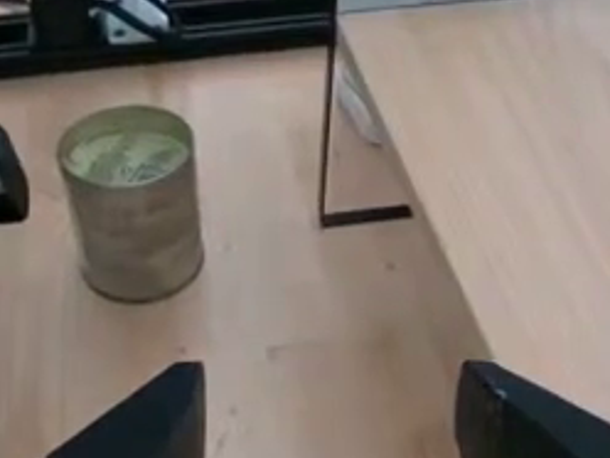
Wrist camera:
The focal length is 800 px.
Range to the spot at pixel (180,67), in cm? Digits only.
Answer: 66.0
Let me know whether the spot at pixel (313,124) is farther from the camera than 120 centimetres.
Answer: No
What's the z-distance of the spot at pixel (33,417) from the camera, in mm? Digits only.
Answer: 407
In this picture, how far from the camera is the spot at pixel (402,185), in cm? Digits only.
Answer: 33.5
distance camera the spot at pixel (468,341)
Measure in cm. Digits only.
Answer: 27.7
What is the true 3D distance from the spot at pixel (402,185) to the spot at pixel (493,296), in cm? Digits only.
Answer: 7.2
